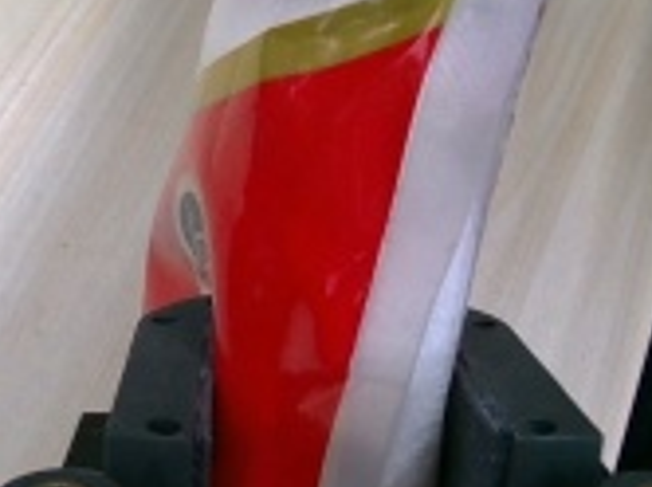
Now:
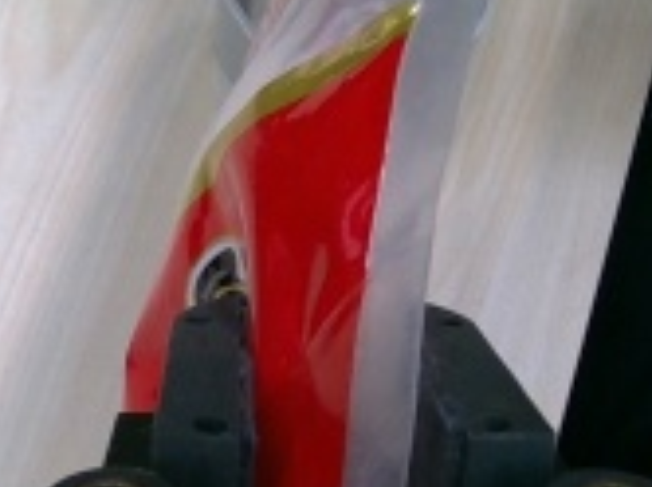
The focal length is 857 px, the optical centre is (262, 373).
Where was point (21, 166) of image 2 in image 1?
[15, 14]
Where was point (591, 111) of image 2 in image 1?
out of view
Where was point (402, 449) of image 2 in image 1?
moved
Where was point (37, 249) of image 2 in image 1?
[22, 104]
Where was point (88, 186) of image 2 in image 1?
[93, 46]
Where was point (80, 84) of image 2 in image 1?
out of view
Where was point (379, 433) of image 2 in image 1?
moved
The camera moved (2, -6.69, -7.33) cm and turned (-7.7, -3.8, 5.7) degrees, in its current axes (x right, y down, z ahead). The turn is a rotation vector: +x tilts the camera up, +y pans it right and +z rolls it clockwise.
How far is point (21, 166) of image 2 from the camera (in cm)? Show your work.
In image 1: (15, 14)
Lens distortion: small
Without the rotation = (15, 14) rotated by (7.7, 3.8, -5.7) degrees = (20, -96)
Disparity in y = -96 - 166 = -262 px
Pixels from centre = -96 - 373 = -469 px
Depth = (focal length * move down - pixels from centre * move ahead) / disparity = (857 * (-6.69) - (-469) * (-7.33)) / (-262) = (-5733.33 - 3437.77) / (-262) = -9171.1 / (-262) = 35.0 cm
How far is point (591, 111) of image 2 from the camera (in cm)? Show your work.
In image 1: out of view, so can't triangulate
Depth by eye ≈ 36.6 cm
